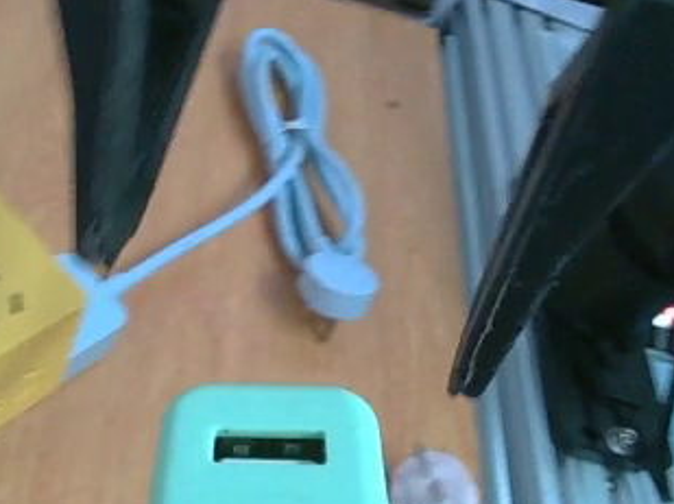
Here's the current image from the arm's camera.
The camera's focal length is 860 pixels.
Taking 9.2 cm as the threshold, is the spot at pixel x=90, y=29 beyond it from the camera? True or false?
True.
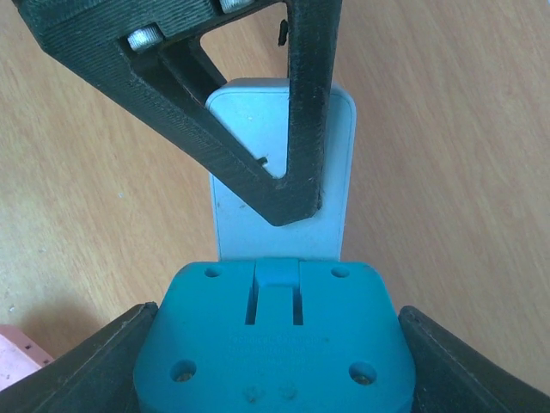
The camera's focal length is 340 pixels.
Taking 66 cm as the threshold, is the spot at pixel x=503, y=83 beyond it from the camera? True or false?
False.
